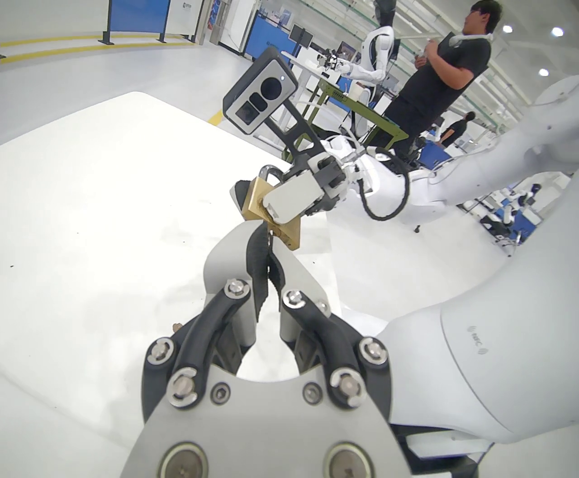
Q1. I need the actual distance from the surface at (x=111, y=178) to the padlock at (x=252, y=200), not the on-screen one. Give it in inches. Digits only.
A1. 13.2

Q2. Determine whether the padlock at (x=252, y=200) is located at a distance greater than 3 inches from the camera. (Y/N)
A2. Y

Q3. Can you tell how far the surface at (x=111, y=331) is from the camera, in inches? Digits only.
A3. 8.3

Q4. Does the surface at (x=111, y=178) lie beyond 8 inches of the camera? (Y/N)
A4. Y

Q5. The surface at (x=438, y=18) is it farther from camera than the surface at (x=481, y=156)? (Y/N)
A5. Y

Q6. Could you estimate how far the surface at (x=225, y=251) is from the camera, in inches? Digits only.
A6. 4.0

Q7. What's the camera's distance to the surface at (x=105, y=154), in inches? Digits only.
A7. 14.3

